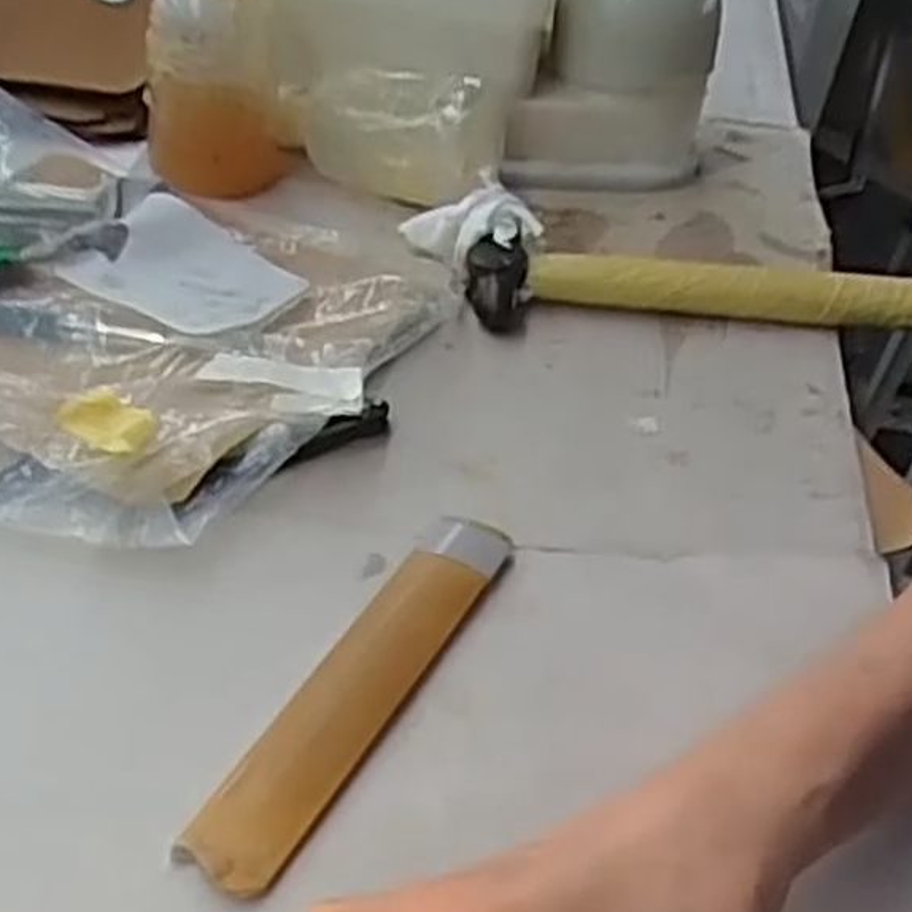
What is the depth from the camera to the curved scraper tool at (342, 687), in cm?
39.3
